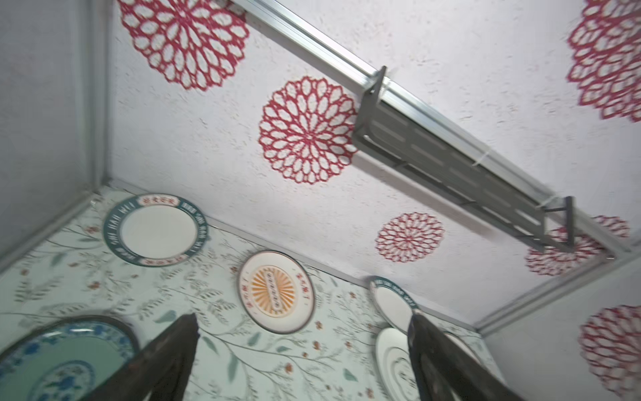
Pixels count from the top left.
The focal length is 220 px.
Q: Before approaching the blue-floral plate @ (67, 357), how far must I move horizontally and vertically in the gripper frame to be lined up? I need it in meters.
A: It's 0.293 m left and 0.207 m down.
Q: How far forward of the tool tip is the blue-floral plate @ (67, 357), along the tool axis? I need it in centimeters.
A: Estimated 11.0 cm.
